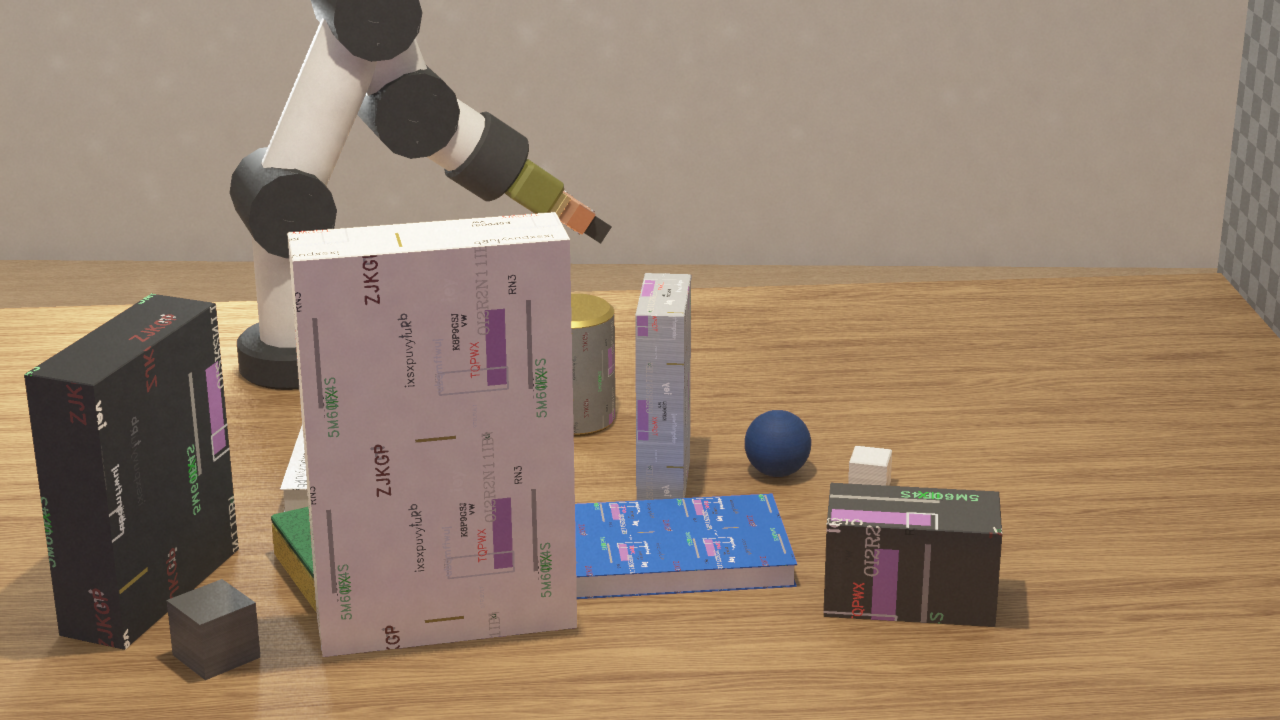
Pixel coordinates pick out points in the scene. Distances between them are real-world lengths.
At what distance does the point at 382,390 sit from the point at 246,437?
44.5cm

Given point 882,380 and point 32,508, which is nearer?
point 32,508

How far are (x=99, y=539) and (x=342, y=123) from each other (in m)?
0.533

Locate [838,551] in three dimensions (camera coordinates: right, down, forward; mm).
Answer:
(146, 141, 1523)

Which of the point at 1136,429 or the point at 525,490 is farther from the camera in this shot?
the point at 1136,429

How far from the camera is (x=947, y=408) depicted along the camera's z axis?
74.12 inches

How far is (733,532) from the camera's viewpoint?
1.626 meters

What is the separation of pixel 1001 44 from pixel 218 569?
3.297 m

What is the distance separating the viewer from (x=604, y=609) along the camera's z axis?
1.558 m

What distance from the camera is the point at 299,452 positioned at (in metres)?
1.747

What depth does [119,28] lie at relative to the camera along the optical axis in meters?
4.637

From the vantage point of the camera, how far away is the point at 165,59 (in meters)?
4.662

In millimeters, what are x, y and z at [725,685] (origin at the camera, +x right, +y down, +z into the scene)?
(60, 230, 1462)

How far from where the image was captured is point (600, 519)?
1647 mm

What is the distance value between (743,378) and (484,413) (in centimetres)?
53.9

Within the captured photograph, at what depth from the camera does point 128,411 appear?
146.8 cm

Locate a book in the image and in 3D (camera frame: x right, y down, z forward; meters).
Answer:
(681, 546), at (0.032, 0.144, 1.606)

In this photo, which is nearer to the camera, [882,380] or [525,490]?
[525,490]
